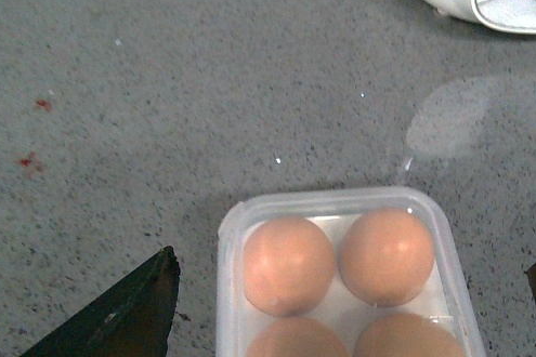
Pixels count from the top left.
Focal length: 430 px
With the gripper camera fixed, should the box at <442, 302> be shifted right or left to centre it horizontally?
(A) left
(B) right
A
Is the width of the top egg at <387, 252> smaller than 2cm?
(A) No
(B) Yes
A
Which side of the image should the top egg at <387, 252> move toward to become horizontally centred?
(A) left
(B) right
A
